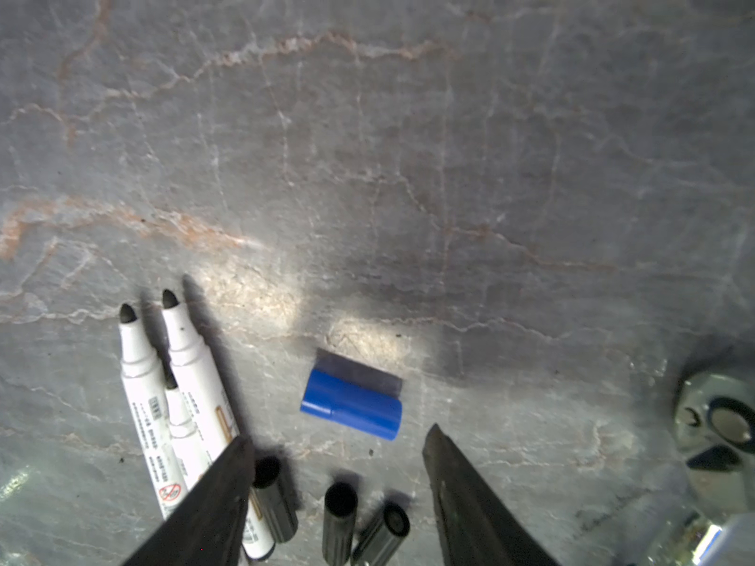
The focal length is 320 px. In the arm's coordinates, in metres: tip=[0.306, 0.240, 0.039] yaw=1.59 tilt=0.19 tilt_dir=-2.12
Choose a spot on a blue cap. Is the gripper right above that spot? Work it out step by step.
Blue cap: at (339, 402)
Going straight down, the gripper lands at: (344, 408)
Error right in the picture ≈ -0.001 m
Error up in the picture ≈ 0.002 m
Picture right, in the arm's axes = (cos(yaw), sin(yaw)) = (cos(1.59), sin(1.59)) = (-0.019, 1.000)
Picture up, in the arm's axes = (-sin(yaw), cos(yaw)) = (-1.000, -0.019)
Move = error right · picture right + error up · picture up = -0.001 · (-0.019, 1.000) + 0.002 · (-1.000, -0.019) = (-0.002, -0.001) m
Target = tip + move = (0.306, 0.240) + (-0.002, -0.001) = (0.304, 0.239) m
Length of the move = √((-0.002)² + (-0.001)²) = 0.002 m
Lined up (within 0.02 m)? 0.002 < 0.02, so yes
